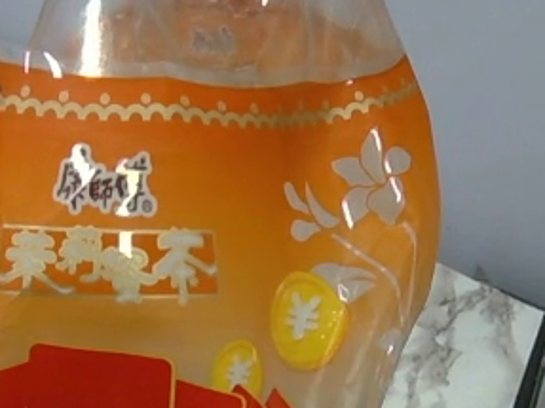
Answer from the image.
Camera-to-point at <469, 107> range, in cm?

around 69.1 cm

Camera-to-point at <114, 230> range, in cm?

around 7.1 cm

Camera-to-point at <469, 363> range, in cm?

around 59.6 cm

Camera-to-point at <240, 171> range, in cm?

around 7.7 cm

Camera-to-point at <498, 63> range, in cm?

around 66.6 cm

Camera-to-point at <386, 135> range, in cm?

around 8.9 cm

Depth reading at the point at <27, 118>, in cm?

around 7.4 cm

